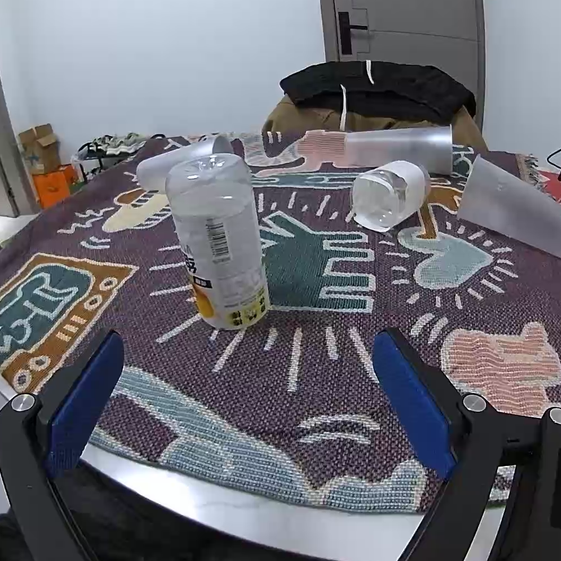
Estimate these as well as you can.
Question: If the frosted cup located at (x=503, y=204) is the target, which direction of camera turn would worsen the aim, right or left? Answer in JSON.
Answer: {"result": "left"}

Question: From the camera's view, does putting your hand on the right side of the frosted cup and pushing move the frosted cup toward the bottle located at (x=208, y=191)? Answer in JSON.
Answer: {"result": "yes"}

